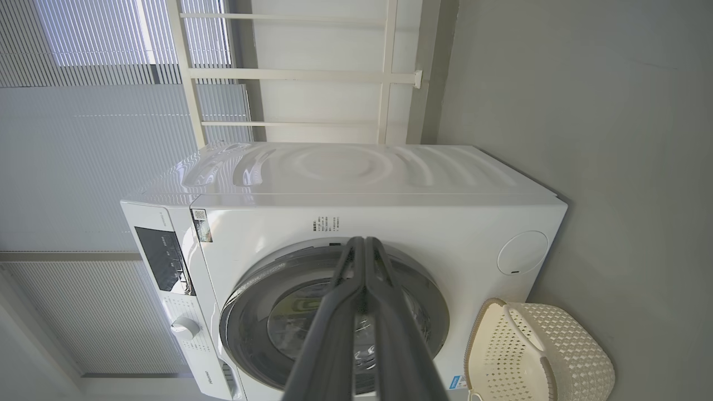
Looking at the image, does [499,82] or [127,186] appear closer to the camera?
[499,82]

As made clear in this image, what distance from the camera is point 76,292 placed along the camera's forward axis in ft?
5.09

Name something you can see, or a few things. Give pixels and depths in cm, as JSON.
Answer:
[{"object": "white wall", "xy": [323, 44], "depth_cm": 107.5}]

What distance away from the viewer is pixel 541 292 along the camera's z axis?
588 mm

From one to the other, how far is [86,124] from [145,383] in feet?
6.08

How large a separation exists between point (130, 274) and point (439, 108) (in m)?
1.85

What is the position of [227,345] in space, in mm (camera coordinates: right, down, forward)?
(-258, 296, 543)

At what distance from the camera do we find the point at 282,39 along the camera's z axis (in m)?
1.06

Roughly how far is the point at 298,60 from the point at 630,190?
1.09m

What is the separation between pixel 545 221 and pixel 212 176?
64.5cm

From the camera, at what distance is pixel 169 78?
3.603ft

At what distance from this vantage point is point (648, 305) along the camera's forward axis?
0.37 metres

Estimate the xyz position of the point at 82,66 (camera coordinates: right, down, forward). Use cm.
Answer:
(-111.4, -54.1, 105.4)

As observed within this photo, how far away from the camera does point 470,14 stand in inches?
35.17

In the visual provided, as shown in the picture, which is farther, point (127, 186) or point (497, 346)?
point (127, 186)

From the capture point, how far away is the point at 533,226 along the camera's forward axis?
19.60 inches

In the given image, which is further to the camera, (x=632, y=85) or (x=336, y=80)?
(x=336, y=80)

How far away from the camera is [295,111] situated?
45.11 inches
